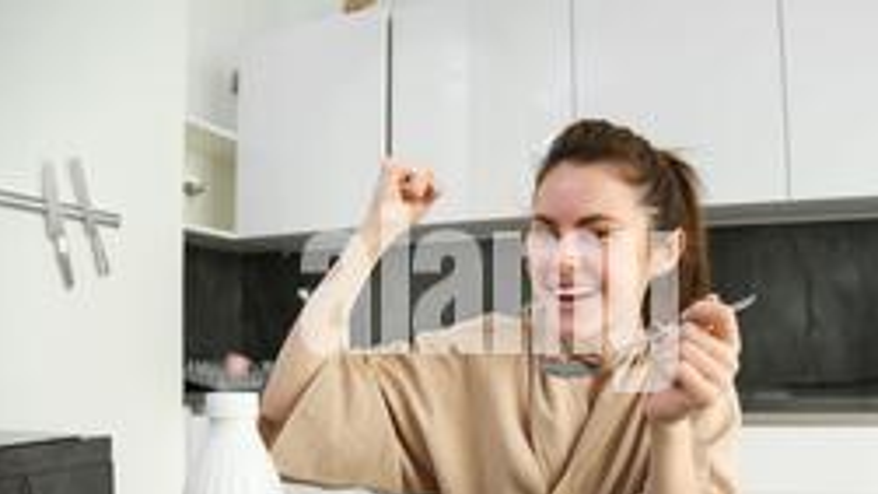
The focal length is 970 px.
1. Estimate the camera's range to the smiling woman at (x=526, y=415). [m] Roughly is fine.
1.38 meters
